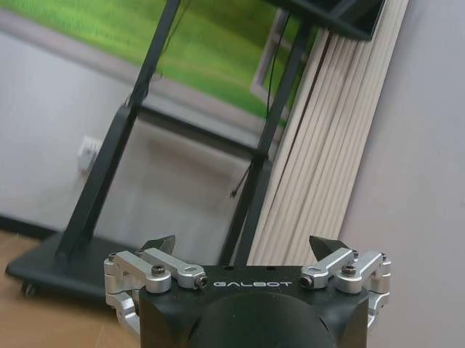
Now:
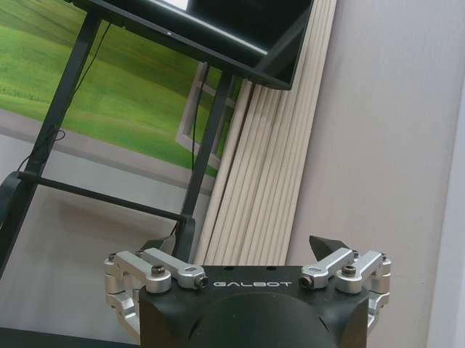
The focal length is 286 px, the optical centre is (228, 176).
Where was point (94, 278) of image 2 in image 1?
[174, 208]
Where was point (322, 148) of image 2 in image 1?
[394, 103]
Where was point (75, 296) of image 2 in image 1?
[159, 222]
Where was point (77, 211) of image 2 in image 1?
[163, 148]
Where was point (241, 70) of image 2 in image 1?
[323, 20]
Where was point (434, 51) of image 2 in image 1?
out of view
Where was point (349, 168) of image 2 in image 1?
[424, 121]
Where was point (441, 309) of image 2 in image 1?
out of view
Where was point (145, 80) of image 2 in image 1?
[225, 31]
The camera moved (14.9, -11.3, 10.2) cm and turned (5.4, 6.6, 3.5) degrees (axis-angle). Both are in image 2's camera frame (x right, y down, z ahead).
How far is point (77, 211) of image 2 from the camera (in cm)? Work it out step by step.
Match in image 1: (163, 148)
Lens distortion: small
Without the rotation = (163, 148) rotated by (-5.4, -6.6, -3.5) degrees = (127, 180)
Disparity in x = 127 - 77 = 50 px
Pixels from centre = 127 - 228 = -101 px
Depth = (focal length * move right - pixels from centre * move ahead) / disparity = (286 * 14.9 - (-101) * 10.2) / 50 = (4261.4 - (-1030.2)) / 50 = 5291.6 / 50 = 105.8 cm
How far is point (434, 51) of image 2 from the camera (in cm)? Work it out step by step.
Match in image 1: out of view, so can't triangulate
Estimated depth: about 85.5 cm
